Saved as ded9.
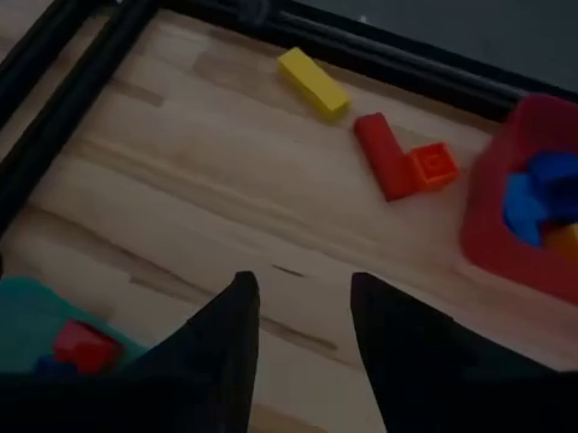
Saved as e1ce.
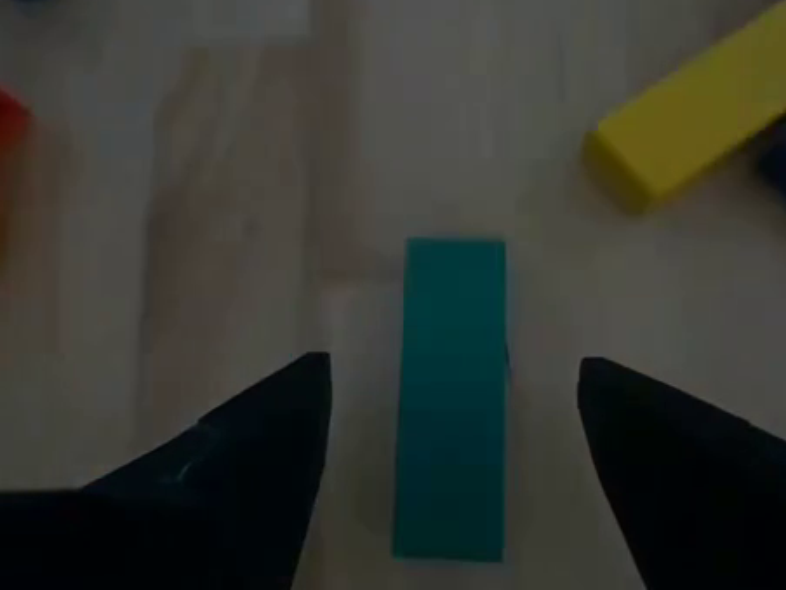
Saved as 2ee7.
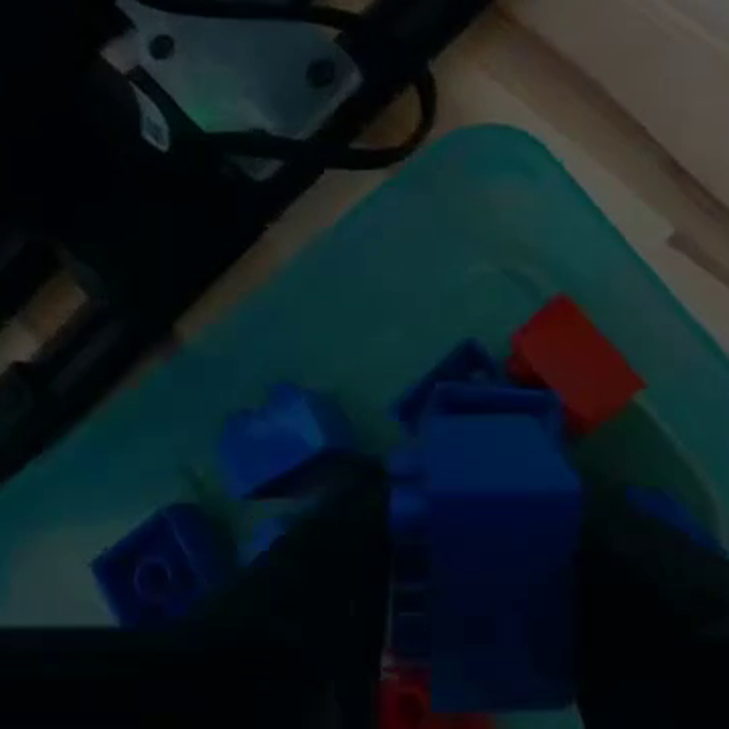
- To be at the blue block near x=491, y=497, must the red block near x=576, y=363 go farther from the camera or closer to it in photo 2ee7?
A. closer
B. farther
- A. closer
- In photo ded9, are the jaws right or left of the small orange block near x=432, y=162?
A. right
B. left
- B. left
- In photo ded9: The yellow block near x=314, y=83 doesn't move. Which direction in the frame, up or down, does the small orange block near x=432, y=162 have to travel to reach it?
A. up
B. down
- A. up
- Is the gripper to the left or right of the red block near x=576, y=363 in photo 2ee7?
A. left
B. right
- A. left
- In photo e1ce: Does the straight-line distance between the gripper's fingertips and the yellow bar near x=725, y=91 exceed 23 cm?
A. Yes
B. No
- B. No
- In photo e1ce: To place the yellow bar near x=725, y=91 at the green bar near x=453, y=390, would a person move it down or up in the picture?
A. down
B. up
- A. down
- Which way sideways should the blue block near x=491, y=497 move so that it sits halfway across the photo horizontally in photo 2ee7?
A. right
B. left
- B. left
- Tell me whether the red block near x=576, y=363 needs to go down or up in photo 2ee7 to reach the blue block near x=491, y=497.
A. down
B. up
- A. down
